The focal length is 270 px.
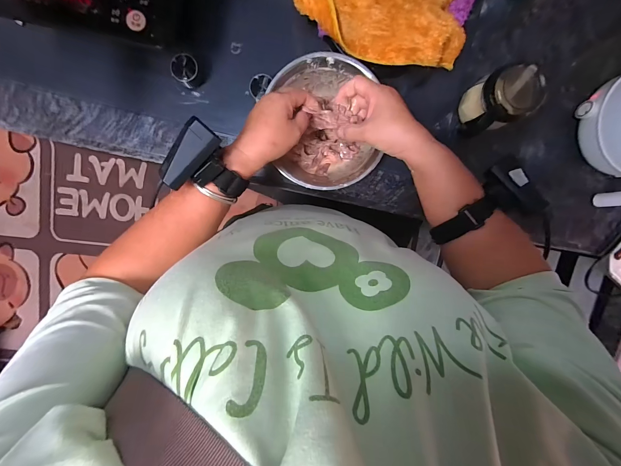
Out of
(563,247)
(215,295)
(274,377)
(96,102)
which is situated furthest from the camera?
(563,247)

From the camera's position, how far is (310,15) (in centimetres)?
36.9

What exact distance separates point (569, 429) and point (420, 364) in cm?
8.5

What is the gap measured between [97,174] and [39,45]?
3.085 ft

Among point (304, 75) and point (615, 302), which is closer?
point (304, 75)

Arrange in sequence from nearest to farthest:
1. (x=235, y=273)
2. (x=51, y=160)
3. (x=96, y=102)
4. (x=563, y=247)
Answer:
(x=235, y=273) → (x=96, y=102) → (x=563, y=247) → (x=51, y=160)

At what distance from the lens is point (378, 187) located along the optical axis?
486mm

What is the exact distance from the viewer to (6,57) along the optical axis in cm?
42.6

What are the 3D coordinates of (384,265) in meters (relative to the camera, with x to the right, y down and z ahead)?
(0.064, 0.028, 0.237)

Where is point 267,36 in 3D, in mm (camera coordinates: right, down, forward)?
(-94, -427, 596)

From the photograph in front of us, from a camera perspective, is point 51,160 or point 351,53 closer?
point 351,53

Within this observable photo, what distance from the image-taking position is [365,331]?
19.1 centimetres

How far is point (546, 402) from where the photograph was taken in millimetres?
162

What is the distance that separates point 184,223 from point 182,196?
2.8cm

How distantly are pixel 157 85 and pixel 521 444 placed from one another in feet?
1.891

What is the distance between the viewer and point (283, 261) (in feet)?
0.794

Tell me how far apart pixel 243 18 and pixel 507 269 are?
2.084 ft

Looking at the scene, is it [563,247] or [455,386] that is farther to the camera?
[563,247]

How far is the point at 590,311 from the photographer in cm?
58.8

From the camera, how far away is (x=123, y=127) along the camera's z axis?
1.487ft

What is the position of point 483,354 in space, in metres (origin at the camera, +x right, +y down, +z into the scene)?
(0.113, 0.079, 0.179)

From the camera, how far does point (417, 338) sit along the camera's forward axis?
18.1 cm

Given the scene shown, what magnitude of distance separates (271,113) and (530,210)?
0.509m
